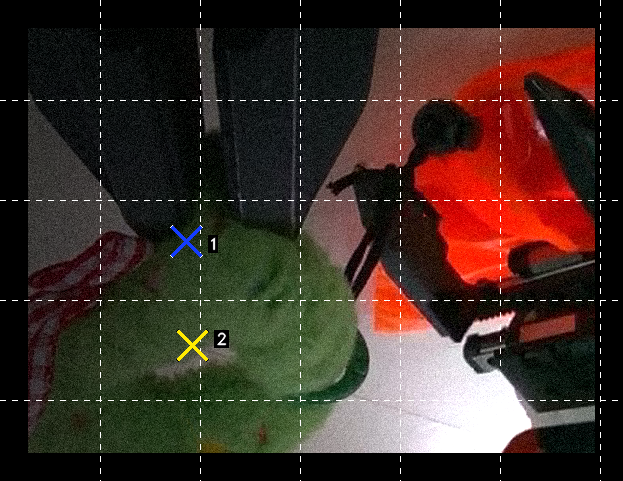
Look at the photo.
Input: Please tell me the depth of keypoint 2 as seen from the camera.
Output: Around 9.2 centimetres.
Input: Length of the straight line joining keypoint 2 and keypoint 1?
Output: Around 1.9 centimetres.
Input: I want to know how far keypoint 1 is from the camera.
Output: Around 8.1 centimetres.
